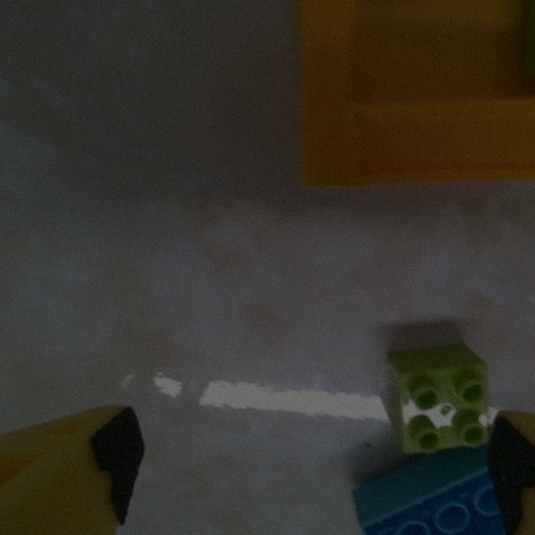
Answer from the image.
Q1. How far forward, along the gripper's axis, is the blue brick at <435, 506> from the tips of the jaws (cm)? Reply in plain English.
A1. 3.8 cm ahead.

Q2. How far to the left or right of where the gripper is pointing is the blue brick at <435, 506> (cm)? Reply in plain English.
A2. 4.5 cm to the right.

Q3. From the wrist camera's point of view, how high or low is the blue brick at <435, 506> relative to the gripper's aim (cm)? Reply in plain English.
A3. That's 7.7 cm down, gripper frame.

